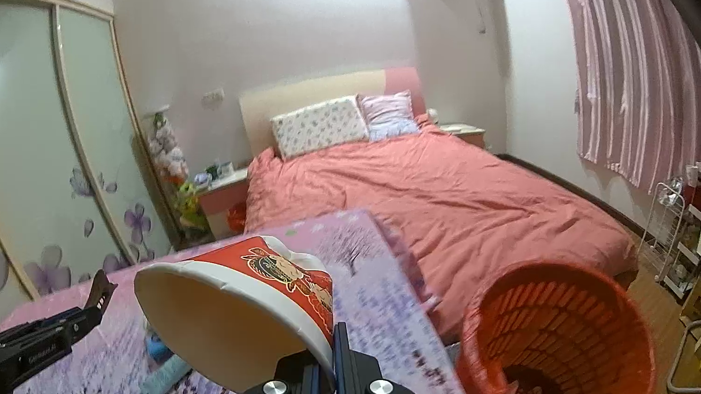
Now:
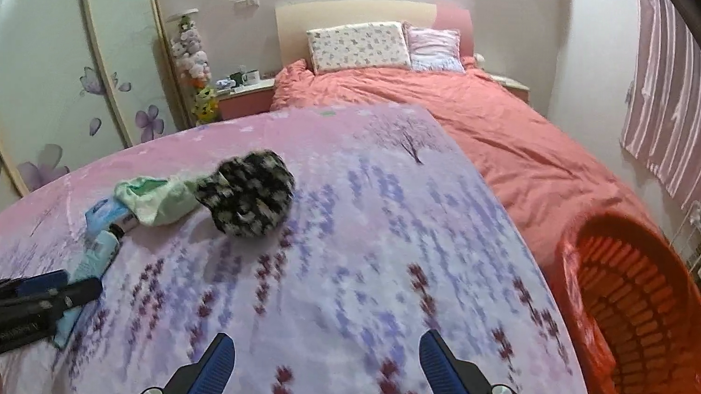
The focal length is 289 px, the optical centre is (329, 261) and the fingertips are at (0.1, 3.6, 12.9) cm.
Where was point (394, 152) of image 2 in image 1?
[337, 267]
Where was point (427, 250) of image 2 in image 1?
[353, 344]
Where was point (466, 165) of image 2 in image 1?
[390, 268]
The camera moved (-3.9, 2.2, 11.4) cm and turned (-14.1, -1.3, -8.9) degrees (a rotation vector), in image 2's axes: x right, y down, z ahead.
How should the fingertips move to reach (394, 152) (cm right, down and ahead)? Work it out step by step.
Same point in image 1: (337, 267)
Lens distortion: too large to triangulate
Estimated depth ≈ 26.4 cm
Right of the camera ≈ 6.4 cm
Down from the camera ≈ -10.7 cm
Offset = (right, down, depth) − fingertips = (6.4, -10.7, 26.4) − (0.1, 3.6, 12.9) = (6.3, -14.3, 13.5) cm
Between the fingers? no
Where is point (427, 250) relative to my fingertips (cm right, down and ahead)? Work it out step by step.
Same point in image 1: (353, 344)
Lens distortion: small
With the camera's turn undone = (353, 344) rotated by (14.1, 1.3, 8.9) degrees = (351, 274)
Parallax in x = 351 − 427 = -76 px
Pixels from centre = 351 − 329 = 22 px
Depth = (focal length × move right − pixels from centre × move ahead) ÷ parallax = (289 × (-3.9) − 22 × 11.4) ÷ (-76) = (-1127.1 − 250.8) ÷ (-76) = -1377.9 ÷ (-76) = 18.1 cm
Right of the camera ≈ 6.4 cm
Down from the camera ≈ -0.7 cm
Offset = (right, down, depth) − fingertips = (6.4, -0.7, 18.1) − (0.1, 3.6, 12.9) = (6.3, -4.3, 5.2) cm
Between the fingers? no
